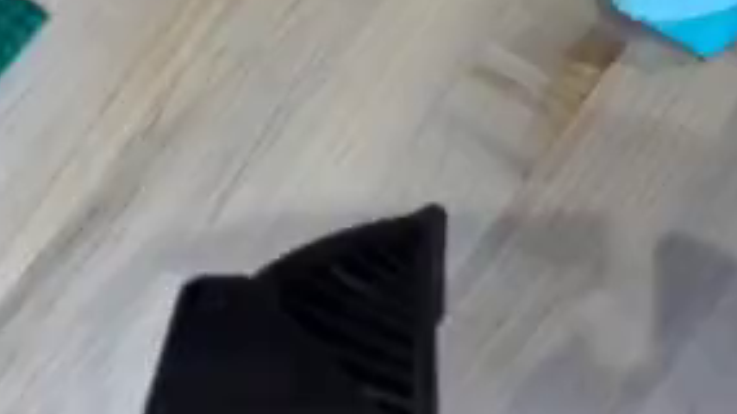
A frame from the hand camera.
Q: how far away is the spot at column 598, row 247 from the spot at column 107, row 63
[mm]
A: 214 mm
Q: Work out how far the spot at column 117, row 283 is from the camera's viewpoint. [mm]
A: 385 mm
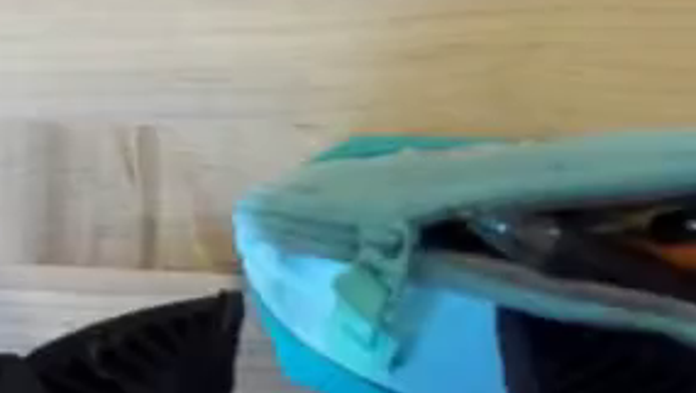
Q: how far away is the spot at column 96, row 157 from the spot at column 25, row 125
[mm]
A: 26 mm
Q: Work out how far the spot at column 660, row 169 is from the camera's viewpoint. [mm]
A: 194 mm
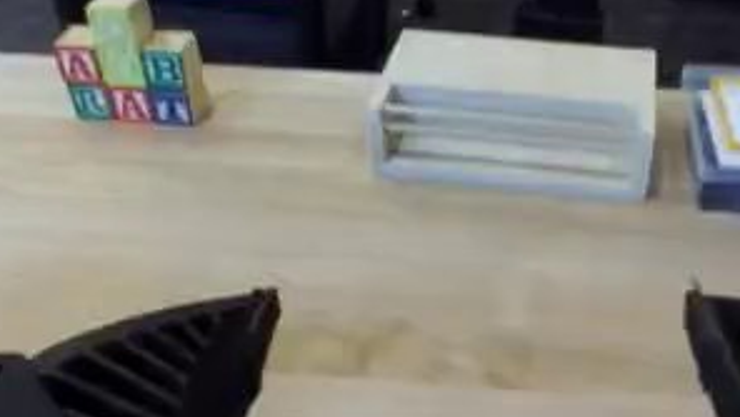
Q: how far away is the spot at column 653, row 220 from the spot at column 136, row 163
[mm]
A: 350 mm
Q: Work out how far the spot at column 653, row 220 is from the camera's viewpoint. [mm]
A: 567 mm
